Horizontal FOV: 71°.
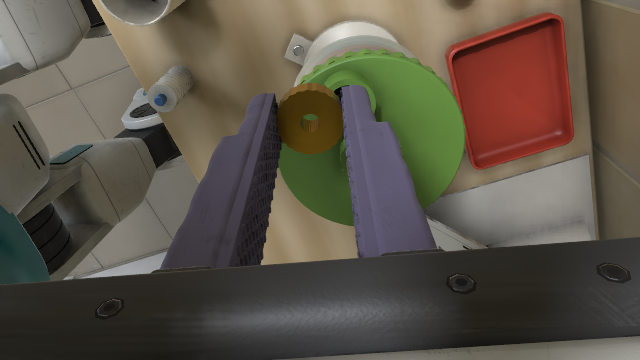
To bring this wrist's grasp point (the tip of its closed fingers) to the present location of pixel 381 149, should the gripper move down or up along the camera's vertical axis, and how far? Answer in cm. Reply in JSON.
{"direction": "down", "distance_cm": 2.1}

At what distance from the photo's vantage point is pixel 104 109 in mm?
1320

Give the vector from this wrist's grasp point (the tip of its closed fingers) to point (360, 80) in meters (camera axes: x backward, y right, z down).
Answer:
(-0.040, 0.027, -0.024)

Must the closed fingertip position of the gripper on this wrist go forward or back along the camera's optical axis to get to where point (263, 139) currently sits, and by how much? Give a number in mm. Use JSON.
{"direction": "back", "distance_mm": 47}

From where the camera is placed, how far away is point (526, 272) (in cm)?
7.3

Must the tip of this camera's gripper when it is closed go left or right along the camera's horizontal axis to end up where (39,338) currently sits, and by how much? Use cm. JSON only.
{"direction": "left", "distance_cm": 4.0}

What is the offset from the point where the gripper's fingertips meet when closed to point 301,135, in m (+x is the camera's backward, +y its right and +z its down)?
(0.008, -0.004, 0.011)

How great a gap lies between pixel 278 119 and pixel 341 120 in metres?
0.027

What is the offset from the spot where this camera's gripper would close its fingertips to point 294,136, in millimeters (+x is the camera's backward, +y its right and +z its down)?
(8, -7, 11)

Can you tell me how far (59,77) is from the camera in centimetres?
127.3

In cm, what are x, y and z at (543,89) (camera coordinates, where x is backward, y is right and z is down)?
(-43.2, 21.6, -8.8)

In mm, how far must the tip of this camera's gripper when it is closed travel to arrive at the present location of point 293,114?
15

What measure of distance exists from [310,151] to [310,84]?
30 millimetres

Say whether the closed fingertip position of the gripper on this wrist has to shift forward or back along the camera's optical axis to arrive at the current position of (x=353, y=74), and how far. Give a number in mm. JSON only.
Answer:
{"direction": "forward", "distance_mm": 46}

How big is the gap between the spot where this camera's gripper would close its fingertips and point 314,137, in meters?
0.014

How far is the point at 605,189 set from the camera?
474mm

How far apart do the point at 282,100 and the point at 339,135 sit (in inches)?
1.16

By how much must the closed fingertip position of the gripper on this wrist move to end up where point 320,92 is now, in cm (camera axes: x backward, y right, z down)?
(1.8, 0.4, -0.7)

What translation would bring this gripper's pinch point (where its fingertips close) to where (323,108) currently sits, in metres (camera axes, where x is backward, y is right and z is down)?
(0.014, 0.006, 0.000)

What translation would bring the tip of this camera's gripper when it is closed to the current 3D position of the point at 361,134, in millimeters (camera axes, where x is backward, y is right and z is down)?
(56, 18, 15)
